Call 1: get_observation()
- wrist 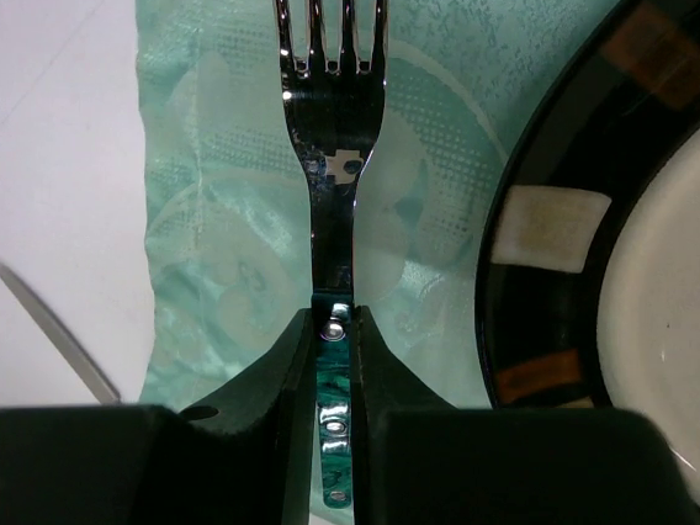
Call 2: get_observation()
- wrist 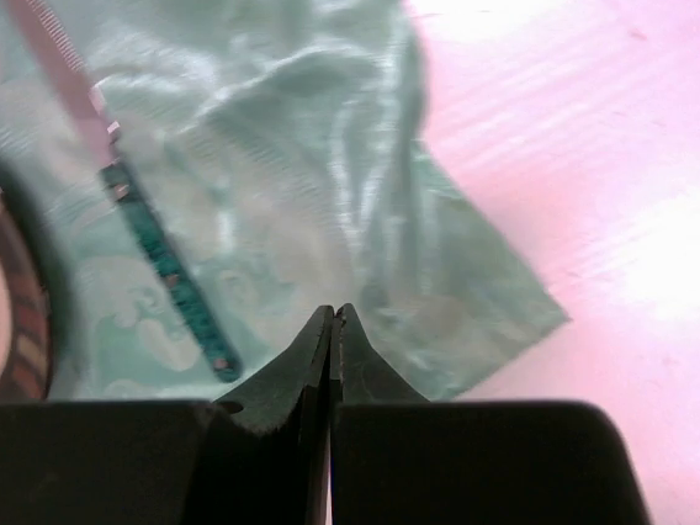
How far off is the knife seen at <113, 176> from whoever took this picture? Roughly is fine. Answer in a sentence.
Relative to the camera, the knife seen at <113, 176> sits at a depth of 22 centimeters.
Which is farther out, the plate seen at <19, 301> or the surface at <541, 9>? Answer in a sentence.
Of the plate seen at <19, 301> and the surface at <541, 9>, the more remote from the camera is the plate seen at <19, 301>.
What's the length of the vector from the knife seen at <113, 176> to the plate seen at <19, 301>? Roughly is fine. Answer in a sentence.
From the knife seen at <113, 176> to the plate seen at <19, 301> it is 8 centimeters.
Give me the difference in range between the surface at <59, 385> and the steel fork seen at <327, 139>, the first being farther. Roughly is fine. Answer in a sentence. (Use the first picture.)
The difference in camera distance, the surface at <59, 385> minus the steel fork seen at <327, 139>, is 20 centimeters.
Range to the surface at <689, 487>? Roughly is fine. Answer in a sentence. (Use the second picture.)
From the look of it, the surface at <689, 487> is 22 centimeters from the camera.
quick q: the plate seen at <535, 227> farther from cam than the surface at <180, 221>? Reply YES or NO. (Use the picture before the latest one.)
NO.
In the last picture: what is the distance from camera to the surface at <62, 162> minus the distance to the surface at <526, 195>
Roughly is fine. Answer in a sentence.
The offset in depth of the surface at <62, 162> relative to the surface at <526, 195> is 3 centimeters.
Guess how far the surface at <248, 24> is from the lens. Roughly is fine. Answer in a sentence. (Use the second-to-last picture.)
Seen from the camera, the surface at <248, 24> lies at a depth of 16 centimeters.
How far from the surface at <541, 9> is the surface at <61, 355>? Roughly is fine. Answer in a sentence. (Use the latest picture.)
The direct distance between the surface at <61, 355> and the surface at <541, 9> works out to 27 centimeters.
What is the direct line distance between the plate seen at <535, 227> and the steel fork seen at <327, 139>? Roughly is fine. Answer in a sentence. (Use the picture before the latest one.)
distance from the plate seen at <535, 227> to the steel fork seen at <327, 139> is roughly 6 centimeters
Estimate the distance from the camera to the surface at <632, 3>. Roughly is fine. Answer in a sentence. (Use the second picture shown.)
Looking through the camera, the surface at <632, 3> is about 16 centimeters away.
